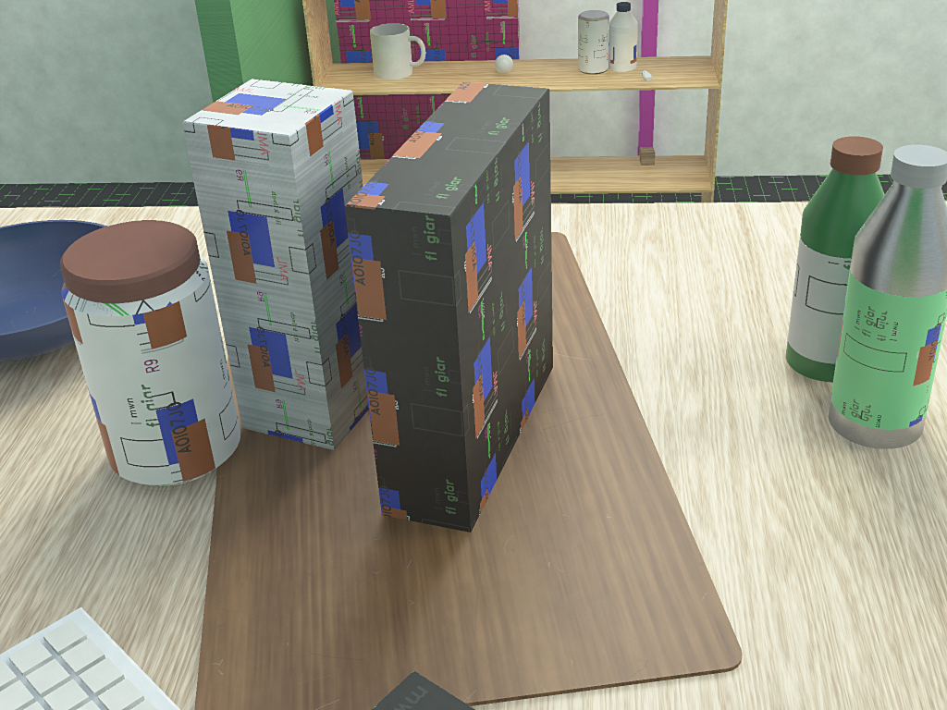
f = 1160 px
depth of the jar at (151, 350) Around 25.9 inches.
Say the depth of the bottle at (894, 308). Around 26.2 inches.
camera to the box at (284, 253) longer than camera to the point at (92, 194)? No.
Determine the distance from the box at (284, 253) to the jar at (151, 350). Around 3.7 inches.
distance from camera to the point at (15, 204)? Around 126.7 inches.
Checking: how far is the point at (338, 501) from my camera right now? Around 27.4 inches.
If I drew a straight line from the point at (15, 204) to the point at (92, 194), how long would it be? Around 8.2 inches.
Say the depth of the point at (32, 515). Around 27.7 inches.
